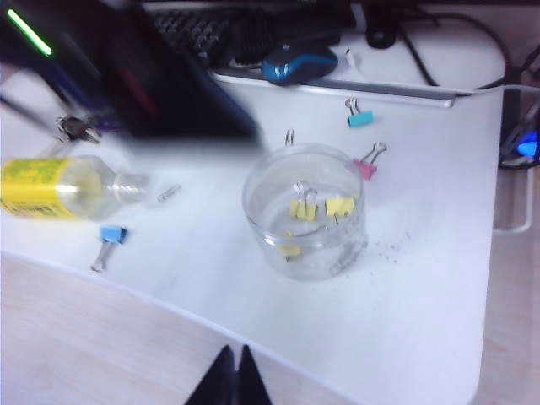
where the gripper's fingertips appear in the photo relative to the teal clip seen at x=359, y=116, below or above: below
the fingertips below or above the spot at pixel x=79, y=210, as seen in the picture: below
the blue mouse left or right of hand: right
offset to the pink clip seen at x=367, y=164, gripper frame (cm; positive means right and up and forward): (9.6, -8.8, 28.7)
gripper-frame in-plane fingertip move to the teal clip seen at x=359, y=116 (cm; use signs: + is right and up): (9.3, -5.8)
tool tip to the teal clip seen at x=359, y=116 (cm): 35.9
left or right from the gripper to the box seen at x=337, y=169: right
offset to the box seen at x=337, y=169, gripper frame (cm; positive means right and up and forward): (6.0, -7.2, 24.3)
